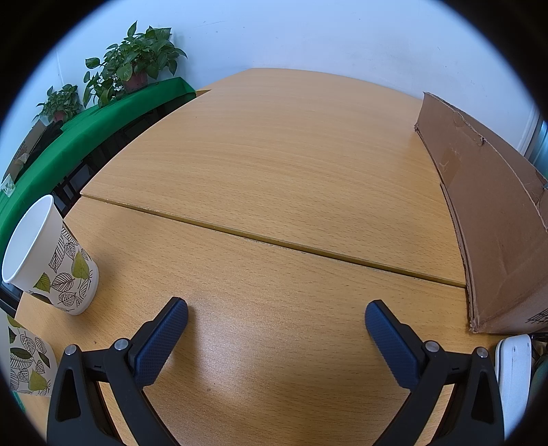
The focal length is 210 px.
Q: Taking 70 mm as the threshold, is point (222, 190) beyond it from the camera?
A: Yes.
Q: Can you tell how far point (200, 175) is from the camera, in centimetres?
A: About 17.9 cm from the camera.
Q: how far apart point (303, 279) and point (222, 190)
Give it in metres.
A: It comes to 0.097 m.
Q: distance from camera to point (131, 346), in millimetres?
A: Depth: 61 mm.
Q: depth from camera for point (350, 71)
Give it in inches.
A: The depth is 21.2 in.
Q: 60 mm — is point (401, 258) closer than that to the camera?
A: No.
